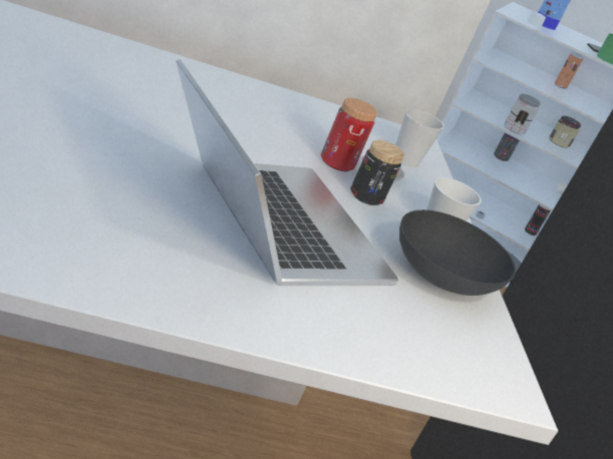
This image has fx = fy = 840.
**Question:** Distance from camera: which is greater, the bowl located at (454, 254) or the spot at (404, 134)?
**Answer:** the spot at (404, 134)

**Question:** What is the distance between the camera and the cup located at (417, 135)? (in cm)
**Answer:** 163 centimeters

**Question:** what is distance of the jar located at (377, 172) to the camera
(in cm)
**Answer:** 143 centimeters

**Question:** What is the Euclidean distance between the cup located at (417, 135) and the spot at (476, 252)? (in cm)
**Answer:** 32 centimeters

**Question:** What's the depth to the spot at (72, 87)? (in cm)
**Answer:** 145 centimeters

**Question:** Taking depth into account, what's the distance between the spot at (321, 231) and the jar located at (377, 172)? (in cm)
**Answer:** 18 centimeters

